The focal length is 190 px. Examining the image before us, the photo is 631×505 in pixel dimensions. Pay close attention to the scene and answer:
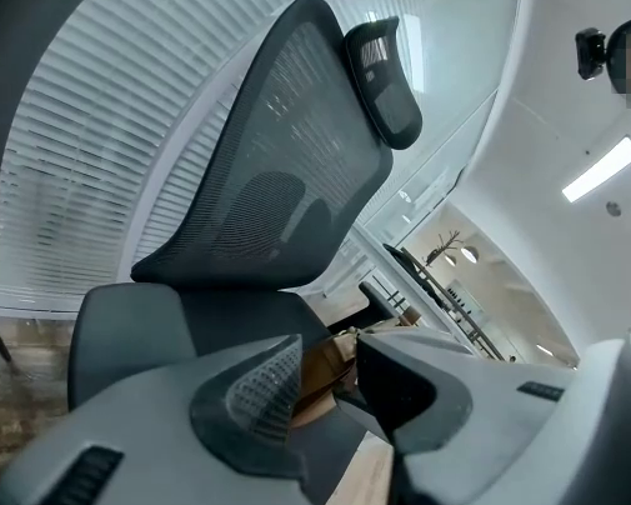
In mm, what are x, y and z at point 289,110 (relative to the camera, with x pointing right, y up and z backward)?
(-46, 231, -261)

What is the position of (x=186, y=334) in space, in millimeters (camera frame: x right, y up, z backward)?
(-220, -140, -278)

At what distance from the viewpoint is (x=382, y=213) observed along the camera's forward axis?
4.232 feet

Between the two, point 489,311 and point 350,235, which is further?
point 489,311

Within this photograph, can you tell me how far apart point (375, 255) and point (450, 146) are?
119.3 centimetres

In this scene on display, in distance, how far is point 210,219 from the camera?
26.1cm

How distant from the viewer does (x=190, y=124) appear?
28.2 centimetres

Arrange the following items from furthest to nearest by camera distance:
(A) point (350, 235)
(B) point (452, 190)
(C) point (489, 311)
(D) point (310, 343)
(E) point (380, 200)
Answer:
1. (C) point (489, 311)
2. (B) point (452, 190)
3. (E) point (380, 200)
4. (A) point (350, 235)
5. (D) point (310, 343)

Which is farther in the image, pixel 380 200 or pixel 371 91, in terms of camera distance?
pixel 380 200

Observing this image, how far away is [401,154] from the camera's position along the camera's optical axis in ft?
2.662

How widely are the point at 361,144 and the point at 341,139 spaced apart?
79 millimetres

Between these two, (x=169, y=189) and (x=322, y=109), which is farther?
(x=169, y=189)

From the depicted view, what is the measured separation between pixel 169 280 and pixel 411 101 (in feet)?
2.335

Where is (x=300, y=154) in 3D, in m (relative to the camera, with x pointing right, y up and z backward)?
(-0.030, 0.181, -0.322)

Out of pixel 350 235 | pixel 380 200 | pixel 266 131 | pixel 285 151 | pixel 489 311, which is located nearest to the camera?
pixel 266 131

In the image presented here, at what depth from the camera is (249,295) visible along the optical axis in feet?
1.560

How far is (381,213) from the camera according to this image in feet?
4.164

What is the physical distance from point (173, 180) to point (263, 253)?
0.268m

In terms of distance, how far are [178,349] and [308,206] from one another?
1.181ft

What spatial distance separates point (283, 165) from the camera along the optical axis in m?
0.309

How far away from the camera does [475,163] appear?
224.5 cm

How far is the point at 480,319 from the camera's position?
3645 millimetres

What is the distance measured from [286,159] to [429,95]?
767 millimetres
